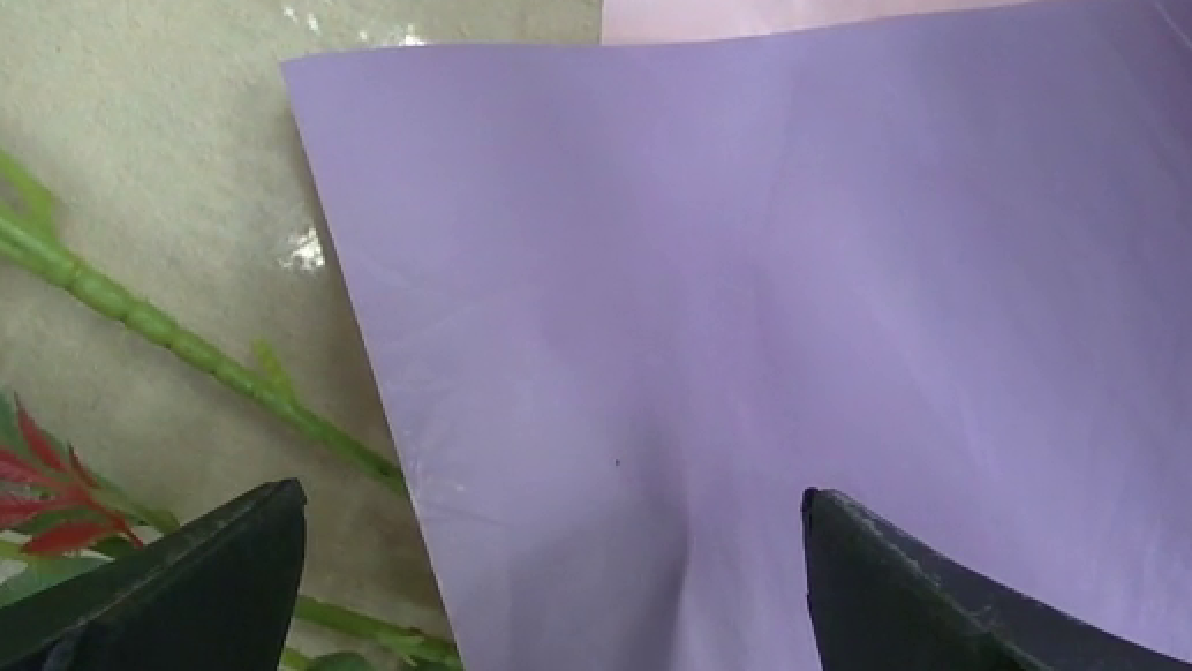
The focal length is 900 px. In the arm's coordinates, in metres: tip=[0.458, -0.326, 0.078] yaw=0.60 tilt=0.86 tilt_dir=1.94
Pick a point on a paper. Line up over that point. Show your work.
Paper: at (1004, 243)
Spot straight below the gripper: (522, 483)
Offset right in the picture ≈ 0.141 m
Offset up in the picture ≈ 0.055 m
Picture right, in the arm's axes = (cos(yaw), sin(yaw)) = (cos(0.60), sin(0.60)) = (0.825, 0.565)
Picture up, in the arm's axes = (-sin(yaw), cos(yaw)) = (-0.565, 0.825)
Move = offset right × picture right + offset up × picture up = 0.141 × (0.825, 0.565) + 0.055 × (-0.565, 0.825) = (0.085, 0.125) m
Target = tip + move = (0.458, -0.326) + (0.085, 0.125) = (0.543, -0.201) m
Distance to move = √(0.085² + 0.125²) = 0.151 m
Already lined up (within 0.02 m)? 0.151 ≥ 0.02, so no
